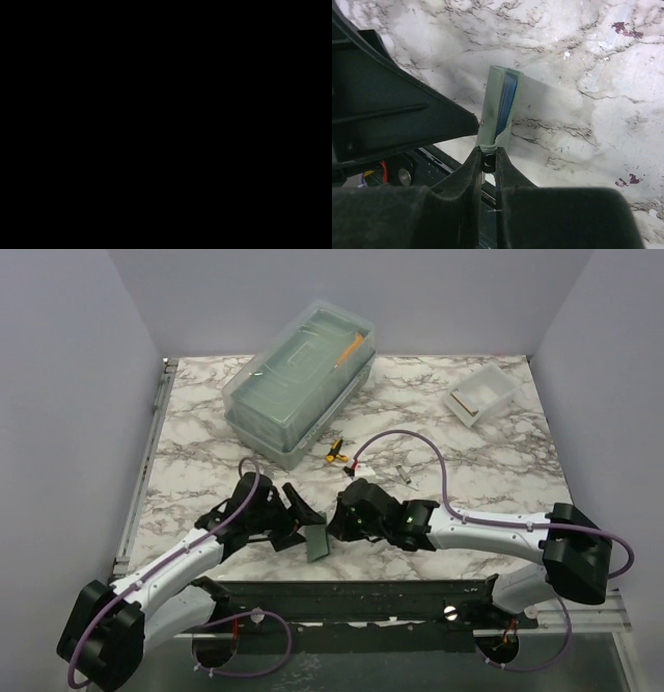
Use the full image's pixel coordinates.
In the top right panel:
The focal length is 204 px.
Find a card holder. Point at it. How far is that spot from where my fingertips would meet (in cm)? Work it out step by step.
Where the fingertips would meet: at (491, 152), depth ≈ 14.9 cm
Card holder: at (499, 104), depth ≈ 17.0 cm
Ahead = object depth − fingertip depth = 17.0 − 14.9 = 2.1 cm
Right of the fingertips ≈ 0.6 cm
Down from the fingertips ≈ -3.8 cm
Straight-line distance = √(ahead² + right² + down²) = √(2.1² + 0.6² + (-3.8)²) = 4.4 cm
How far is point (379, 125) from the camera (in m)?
0.116
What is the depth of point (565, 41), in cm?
19.3
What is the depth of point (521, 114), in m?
0.227
